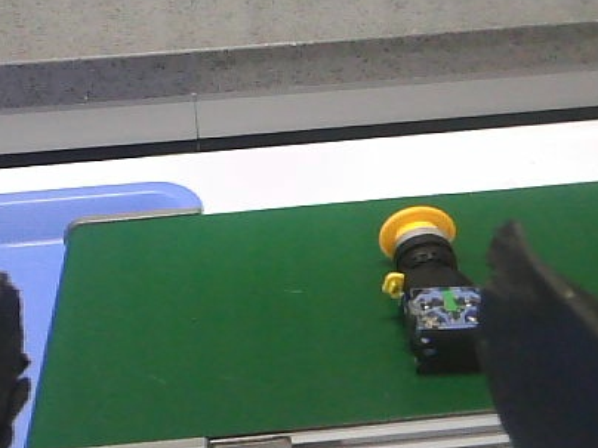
**fingers to the green conveyor belt at pixel (227, 324) how far
(in mm)**
Approx. 244 mm

